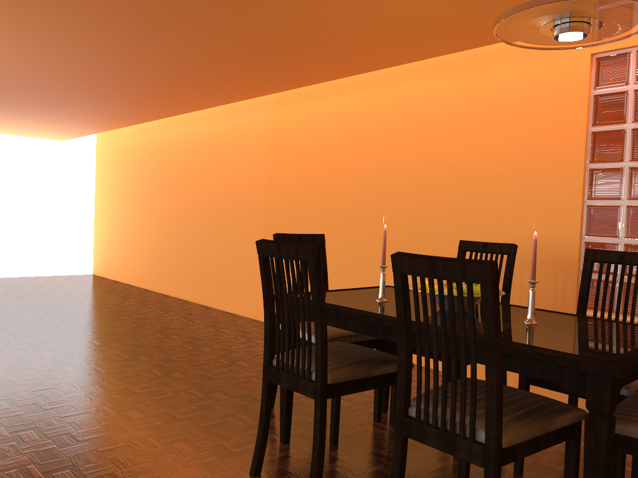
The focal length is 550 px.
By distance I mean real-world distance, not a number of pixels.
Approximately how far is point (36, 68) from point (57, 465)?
8.16 feet

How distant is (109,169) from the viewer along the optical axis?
696cm

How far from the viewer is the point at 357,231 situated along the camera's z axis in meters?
3.78

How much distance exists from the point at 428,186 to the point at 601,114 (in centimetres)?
102

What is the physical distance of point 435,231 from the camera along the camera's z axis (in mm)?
3301

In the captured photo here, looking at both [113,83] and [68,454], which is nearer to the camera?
[68,454]

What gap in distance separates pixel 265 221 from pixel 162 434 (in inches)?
101

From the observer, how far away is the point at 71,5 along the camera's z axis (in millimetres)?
2285

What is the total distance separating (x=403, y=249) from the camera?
348 centimetres

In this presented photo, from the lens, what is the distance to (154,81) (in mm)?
3562

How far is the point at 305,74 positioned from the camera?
3.24 m

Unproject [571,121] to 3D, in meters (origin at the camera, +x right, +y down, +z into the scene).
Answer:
(1.24, -0.58, 2.71)

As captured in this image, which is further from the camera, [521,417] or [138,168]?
[138,168]

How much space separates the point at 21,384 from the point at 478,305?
220 cm

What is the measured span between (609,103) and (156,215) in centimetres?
465

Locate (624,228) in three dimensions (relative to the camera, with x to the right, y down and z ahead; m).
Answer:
(1.40, -0.05, 2.54)

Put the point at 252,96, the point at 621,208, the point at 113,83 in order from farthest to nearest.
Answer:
the point at 252,96
the point at 113,83
the point at 621,208

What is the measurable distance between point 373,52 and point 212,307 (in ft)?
10.3

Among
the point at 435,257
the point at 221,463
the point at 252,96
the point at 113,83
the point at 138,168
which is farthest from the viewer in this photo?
the point at 138,168

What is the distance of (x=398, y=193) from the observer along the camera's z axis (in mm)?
3511

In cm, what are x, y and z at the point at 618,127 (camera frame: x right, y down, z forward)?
(139, -52, 257)

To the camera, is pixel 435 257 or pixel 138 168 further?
pixel 138 168

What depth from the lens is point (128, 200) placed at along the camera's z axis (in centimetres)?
655
